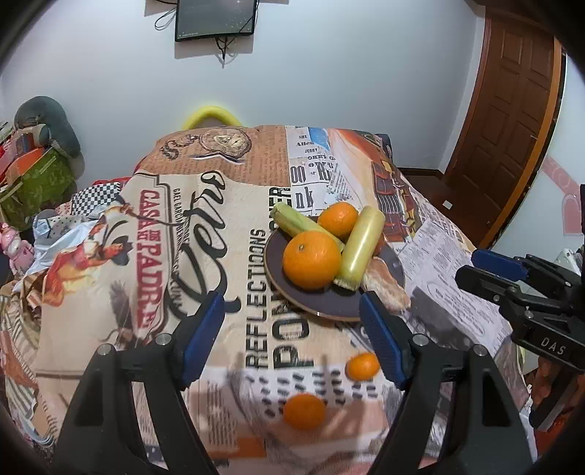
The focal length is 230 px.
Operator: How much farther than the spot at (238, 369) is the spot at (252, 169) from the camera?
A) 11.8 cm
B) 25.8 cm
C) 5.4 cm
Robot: B
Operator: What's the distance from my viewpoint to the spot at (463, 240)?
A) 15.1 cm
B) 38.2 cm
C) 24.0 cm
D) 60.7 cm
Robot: B
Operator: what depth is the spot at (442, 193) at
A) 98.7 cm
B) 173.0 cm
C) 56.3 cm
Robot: B
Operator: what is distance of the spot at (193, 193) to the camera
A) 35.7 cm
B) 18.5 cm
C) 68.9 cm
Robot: A
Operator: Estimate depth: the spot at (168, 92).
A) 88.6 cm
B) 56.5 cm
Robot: A
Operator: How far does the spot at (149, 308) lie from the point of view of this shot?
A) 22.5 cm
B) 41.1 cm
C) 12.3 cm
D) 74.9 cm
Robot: A
